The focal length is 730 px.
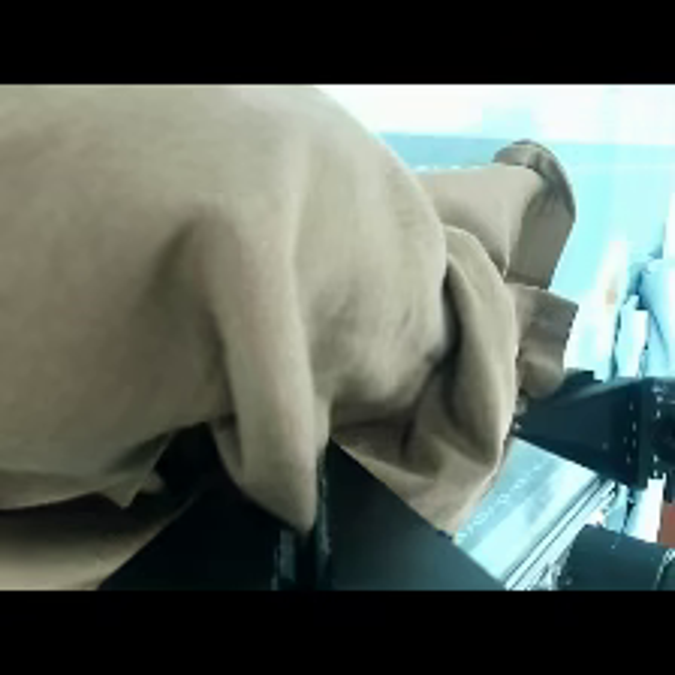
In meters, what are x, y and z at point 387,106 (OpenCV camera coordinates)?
(0.032, -0.106, 0.315)

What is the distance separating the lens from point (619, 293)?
2.185 feet

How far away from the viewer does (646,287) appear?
2.415ft

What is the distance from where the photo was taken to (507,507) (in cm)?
49.4

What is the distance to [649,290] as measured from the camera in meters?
0.737

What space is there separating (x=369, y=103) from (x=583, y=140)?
27.4 cm

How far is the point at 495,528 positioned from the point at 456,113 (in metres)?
0.272

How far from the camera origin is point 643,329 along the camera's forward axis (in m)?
0.727

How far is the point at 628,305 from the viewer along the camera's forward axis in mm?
695

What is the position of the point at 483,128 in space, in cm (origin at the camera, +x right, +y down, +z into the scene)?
(9.1, -11.9, 38.9)

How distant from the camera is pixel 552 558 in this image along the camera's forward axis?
553mm

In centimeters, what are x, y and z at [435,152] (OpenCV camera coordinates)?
(5.9, -9.6, 35.4)

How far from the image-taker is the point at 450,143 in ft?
1.192

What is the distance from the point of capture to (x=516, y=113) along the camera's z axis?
419 mm

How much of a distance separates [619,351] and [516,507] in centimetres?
25.6
